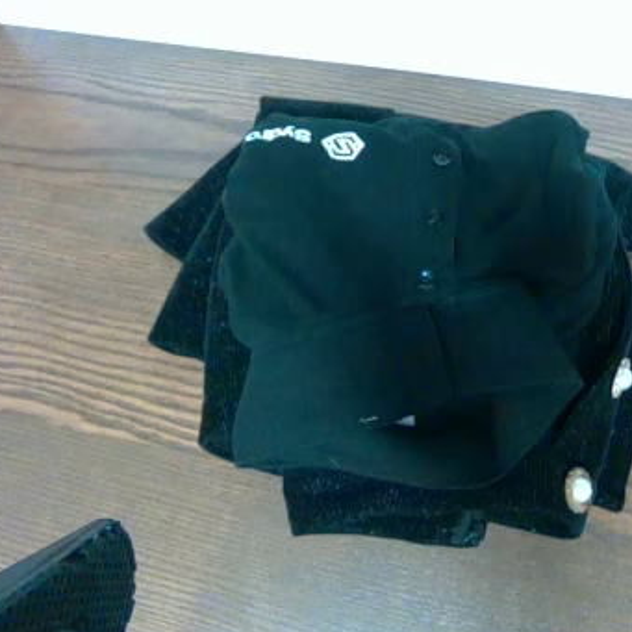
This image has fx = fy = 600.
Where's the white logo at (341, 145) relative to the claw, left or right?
Left.
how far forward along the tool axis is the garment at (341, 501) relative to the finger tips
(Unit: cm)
19.2 centimetres.
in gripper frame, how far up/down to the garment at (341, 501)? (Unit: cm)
16.1 centimetres down.
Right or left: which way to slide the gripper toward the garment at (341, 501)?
Left.
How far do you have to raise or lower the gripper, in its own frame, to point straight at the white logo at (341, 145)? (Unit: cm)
1.6 centimetres up.
